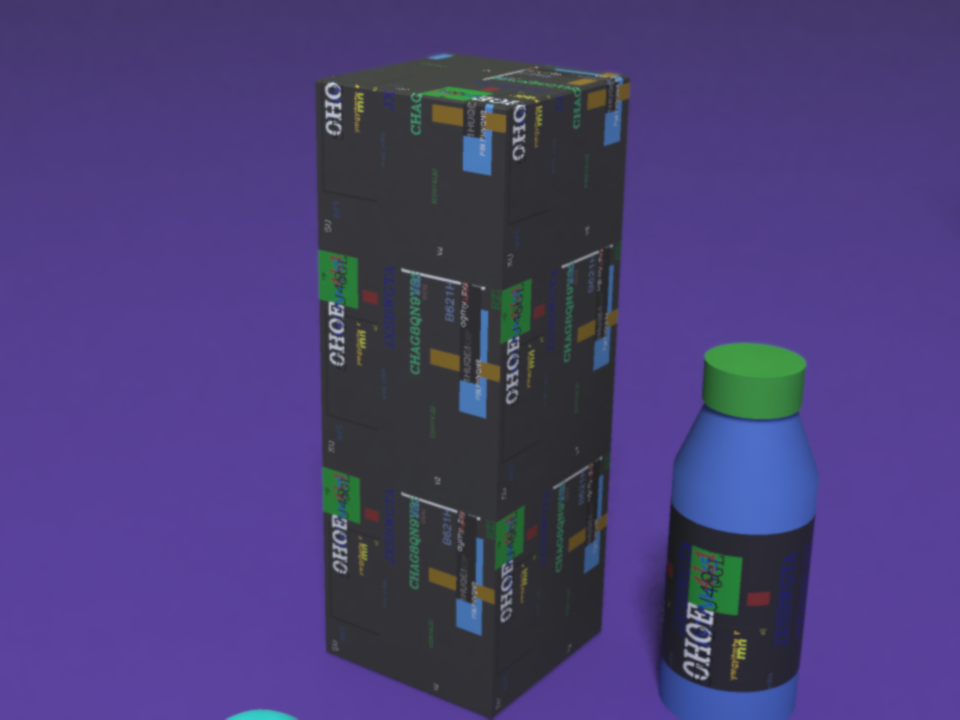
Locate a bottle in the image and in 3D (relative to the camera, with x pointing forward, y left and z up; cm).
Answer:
[739,542], at (45.3, -7.7, -5.4)

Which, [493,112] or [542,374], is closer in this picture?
[493,112]

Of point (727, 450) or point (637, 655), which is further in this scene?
point (637, 655)

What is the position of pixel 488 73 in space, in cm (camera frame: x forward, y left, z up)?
(46.5, -0.3, 8.7)

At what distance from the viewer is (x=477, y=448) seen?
453mm

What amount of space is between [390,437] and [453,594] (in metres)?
0.05

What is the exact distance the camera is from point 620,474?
65.9 cm

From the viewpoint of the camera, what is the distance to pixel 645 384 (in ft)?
2.50

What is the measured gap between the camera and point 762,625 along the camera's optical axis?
1.520 feet

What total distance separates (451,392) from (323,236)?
0.06m

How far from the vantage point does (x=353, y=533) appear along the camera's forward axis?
1.616ft

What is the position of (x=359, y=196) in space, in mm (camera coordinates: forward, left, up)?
(452, 36, 48)

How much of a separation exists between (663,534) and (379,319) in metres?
0.20

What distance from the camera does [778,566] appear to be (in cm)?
45.7

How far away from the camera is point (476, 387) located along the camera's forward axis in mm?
446

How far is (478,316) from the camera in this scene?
17.27 inches

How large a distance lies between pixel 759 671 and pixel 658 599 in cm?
9.0

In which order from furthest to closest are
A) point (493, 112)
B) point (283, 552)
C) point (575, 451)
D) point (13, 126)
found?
point (13, 126)
point (283, 552)
point (575, 451)
point (493, 112)
